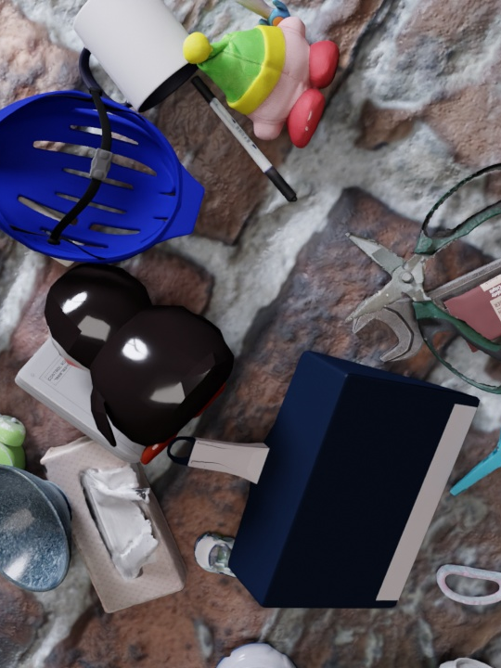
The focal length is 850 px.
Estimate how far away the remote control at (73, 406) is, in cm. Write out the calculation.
Opposite edges: (31, 357), (142, 453)
Physical size across the view ≈ 14.7 cm
Apparent size = √((142 - 31)² + (453 - 357)²) = 147 px
Depth = focal length · physical size / apparent size = 850 · 14.7 / 147 = 85.0 cm
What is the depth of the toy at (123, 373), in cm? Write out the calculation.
Opposite edges: (61, 276), (194, 418)
Physical size across the view ≈ 18.2 cm
Apparent size = √((194 - 61)² + (418 - 276)²) = 195 px
Depth = focal length · physical size / apparent size = 850 · 18.2 / 195 = 79.3 cm
